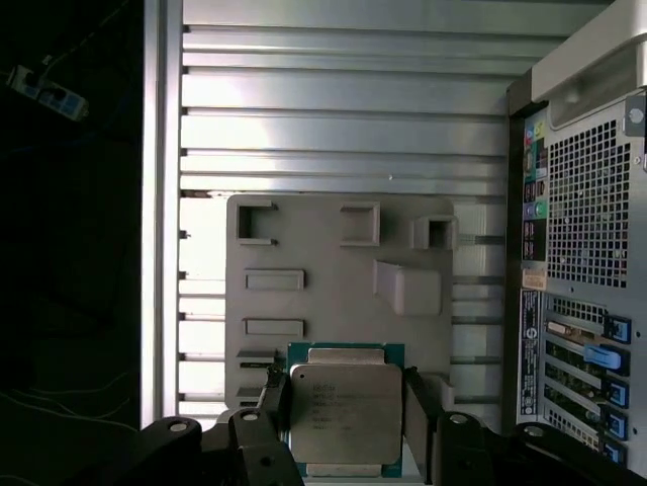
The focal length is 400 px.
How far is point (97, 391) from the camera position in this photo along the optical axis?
4.028 feet

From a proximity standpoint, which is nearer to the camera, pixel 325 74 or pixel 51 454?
pixel 325 74

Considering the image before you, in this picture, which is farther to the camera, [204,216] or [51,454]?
[51,454]

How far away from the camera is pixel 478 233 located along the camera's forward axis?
39.2 cm

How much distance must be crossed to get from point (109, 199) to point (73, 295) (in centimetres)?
31.2

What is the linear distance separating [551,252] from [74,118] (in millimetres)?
1345

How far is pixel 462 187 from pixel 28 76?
4.531 ft

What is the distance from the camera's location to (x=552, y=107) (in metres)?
0.332

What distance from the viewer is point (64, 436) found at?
1233mm

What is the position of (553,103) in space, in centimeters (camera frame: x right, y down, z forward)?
(19.3, -12.2, 33.0)

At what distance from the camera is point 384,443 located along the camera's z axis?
146mm

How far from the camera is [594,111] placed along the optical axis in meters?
0.278

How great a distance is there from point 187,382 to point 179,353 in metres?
0.029

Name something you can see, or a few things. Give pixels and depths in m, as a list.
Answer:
- grey fixture tray (340, 254): 0.384 m
- cpu (342, 412): 0.146 m

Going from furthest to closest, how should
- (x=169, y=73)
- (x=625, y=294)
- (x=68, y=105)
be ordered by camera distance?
(x=68, y=105)
(x=169, y=73)
(x=625, y=294)

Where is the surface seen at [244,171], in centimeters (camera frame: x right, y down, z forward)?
(-7.5, -7.7, 38.9)

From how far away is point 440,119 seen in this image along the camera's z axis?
38.9 cm

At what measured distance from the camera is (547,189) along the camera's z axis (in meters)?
0.337
